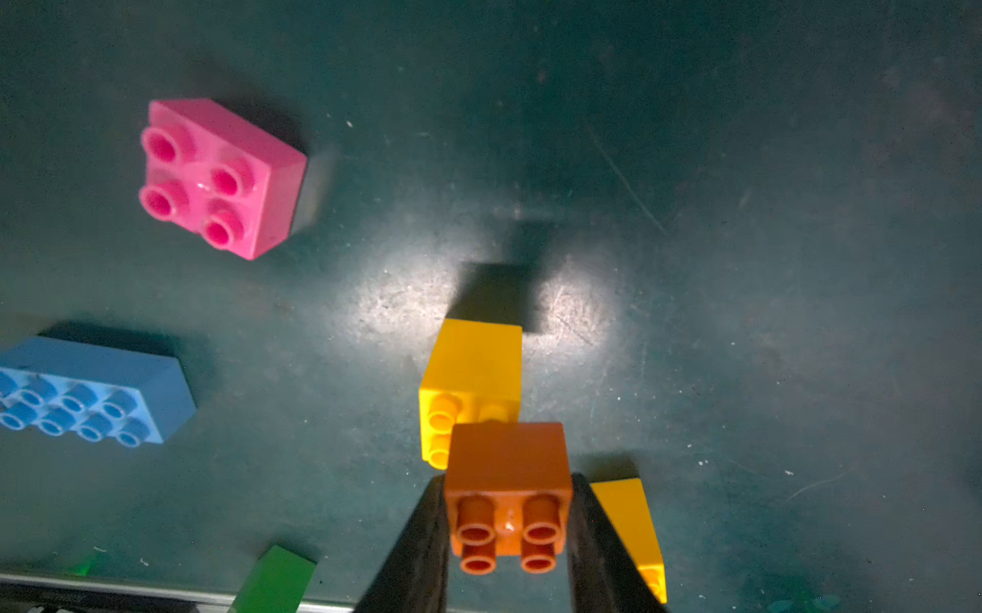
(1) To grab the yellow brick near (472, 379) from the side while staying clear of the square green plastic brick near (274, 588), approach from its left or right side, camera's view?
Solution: Right.
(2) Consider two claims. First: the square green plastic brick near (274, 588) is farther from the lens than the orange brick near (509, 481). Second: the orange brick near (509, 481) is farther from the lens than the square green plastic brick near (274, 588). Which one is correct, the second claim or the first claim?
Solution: The first claim.
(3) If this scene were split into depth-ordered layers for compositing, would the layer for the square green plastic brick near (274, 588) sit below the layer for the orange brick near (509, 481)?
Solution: Yes.
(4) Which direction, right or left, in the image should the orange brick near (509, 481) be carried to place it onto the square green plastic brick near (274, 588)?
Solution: Left.
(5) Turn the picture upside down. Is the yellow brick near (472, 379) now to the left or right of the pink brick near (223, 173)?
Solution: Left.
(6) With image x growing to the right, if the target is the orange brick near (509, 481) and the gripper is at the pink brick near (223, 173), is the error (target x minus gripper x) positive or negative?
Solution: Positive.
